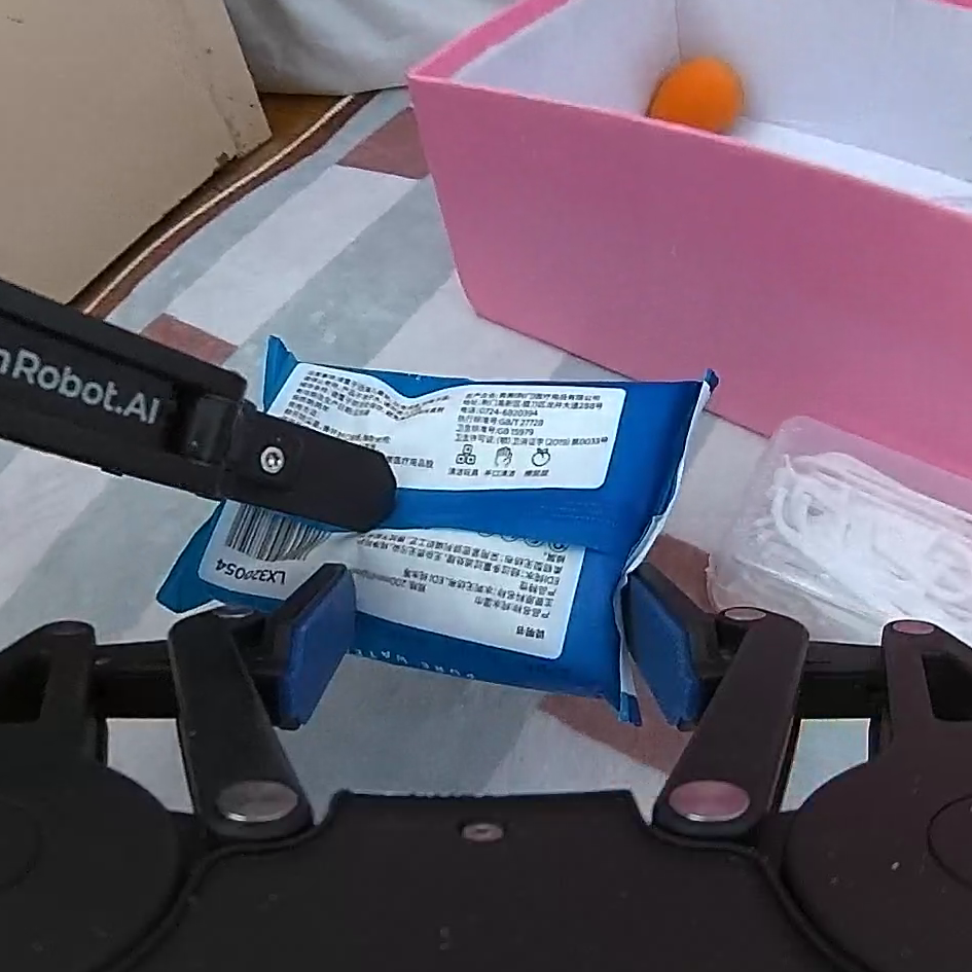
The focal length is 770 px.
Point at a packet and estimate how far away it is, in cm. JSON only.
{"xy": [533, 490], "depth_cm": 14.5}
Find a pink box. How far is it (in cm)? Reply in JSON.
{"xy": [801, 257], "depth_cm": 18.8}
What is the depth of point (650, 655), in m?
0.112
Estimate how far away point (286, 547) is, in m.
0.157
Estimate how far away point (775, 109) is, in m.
0.365
